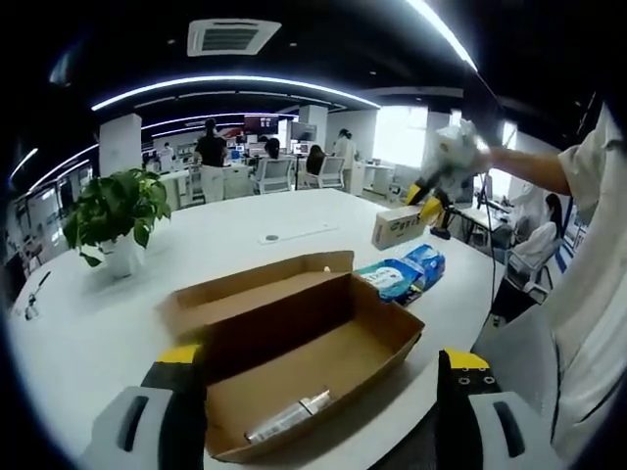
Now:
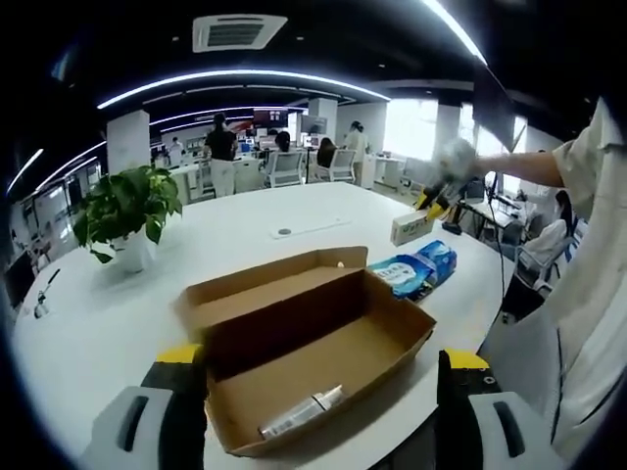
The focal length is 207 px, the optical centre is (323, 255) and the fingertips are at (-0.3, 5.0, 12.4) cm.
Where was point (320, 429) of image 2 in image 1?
[307, 435]
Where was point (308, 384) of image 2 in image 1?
[296, 389]
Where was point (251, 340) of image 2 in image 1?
[238, 344]
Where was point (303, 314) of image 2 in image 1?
[289, 318]
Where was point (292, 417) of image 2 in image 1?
[279, 423]
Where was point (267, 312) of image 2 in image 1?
[254, 316]
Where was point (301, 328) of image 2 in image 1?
[287, 332]
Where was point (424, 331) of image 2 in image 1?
[412, 334]
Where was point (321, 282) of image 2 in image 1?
[308, 286]
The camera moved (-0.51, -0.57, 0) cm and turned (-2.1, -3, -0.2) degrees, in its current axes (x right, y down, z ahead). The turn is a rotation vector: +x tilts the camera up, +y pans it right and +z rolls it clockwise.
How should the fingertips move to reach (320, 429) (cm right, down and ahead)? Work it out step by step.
Match in image 1: (307, 435)
Lens distortion: too large to triangulate
Estimated depth ≈ 19.1 cm
Right of the camera ≈ -0.3 cm
Down from the camera ≈ 21.8 cm
Offset = (right, down, depth) - fingertips = (-0.3, 21.8, 19.1) - (-0.3, 5.0, 12.4) = (0.0, 16.8, 6.7) cm
Between the fingers? no
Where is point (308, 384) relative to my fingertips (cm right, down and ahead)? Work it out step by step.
Match in image 1: (296, 389)
Lens distortion: too large to triangulate
Estimated depth ≈ 24.7 cm
Right of the camera ≈ -2.0 cm
Down from the camera ≈ 18.0 cm
Offset = (right, down, depth) - fingertips = (-2.0, 18.0, 24.7) - (-0.3, 5.0, 12.4) = (-1.7, 13.0, 12.3) cm
Between the fingers? no
